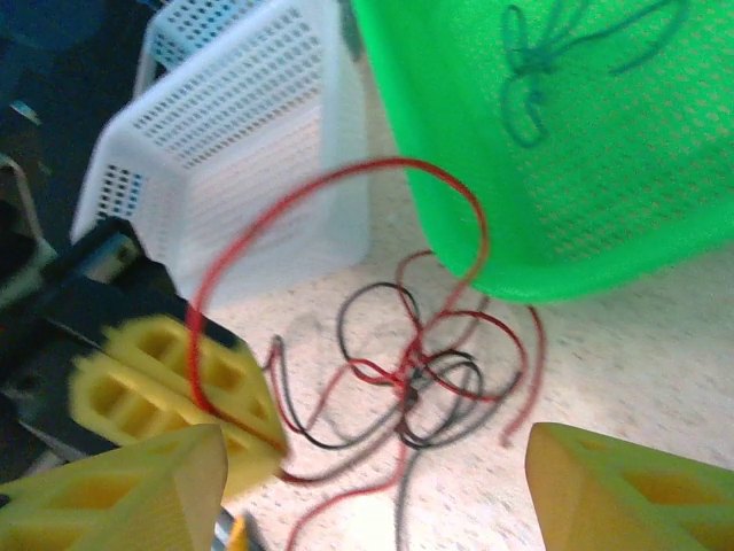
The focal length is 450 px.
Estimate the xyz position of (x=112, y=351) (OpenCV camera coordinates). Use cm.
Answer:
(-7.6, 2.1, 13.2)

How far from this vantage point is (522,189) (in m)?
0.311

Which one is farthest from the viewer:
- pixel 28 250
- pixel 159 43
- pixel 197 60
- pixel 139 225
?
pixel 159 43

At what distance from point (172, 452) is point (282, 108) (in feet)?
1.486

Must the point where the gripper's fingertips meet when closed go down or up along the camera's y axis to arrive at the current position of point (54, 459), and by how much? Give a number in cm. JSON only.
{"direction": "down", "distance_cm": 2.5}

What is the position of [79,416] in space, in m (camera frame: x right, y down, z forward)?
(-0.079, 0.037, 0.121)

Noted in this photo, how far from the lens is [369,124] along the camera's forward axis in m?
0.426

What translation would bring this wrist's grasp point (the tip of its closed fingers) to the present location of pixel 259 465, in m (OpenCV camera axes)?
(-0.033, 0.019, 0.037)

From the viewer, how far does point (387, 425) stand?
1.049ft

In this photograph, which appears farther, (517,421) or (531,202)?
(531,202)

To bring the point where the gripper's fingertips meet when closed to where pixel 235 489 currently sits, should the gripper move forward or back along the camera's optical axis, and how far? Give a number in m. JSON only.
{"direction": "forward", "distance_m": 0.037}

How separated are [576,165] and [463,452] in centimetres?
20.1

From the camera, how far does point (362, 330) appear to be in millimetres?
357

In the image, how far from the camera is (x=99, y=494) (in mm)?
74

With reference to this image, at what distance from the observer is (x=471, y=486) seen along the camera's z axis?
275 millimetres

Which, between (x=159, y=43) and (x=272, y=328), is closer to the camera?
(x=272, y=328)

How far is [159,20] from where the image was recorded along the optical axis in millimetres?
604

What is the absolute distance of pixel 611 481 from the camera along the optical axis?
0.219 ft

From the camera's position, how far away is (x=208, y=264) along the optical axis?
1.611 ft

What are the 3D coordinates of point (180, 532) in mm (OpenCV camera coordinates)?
(-31, 42, 74)

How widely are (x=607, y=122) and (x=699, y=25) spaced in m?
0.076

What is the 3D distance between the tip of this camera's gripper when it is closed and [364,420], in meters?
0.248

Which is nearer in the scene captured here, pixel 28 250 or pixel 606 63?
pixel 28 250

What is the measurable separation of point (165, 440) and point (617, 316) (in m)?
0.253

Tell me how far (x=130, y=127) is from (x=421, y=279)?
396mm

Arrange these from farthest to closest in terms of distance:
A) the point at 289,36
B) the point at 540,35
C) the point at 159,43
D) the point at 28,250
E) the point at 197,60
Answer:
the point at 159,43 → the point at 197,60 → the point at 289,36 → the point at 540,35 → the point at 28,250

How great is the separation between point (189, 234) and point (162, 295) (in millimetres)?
416
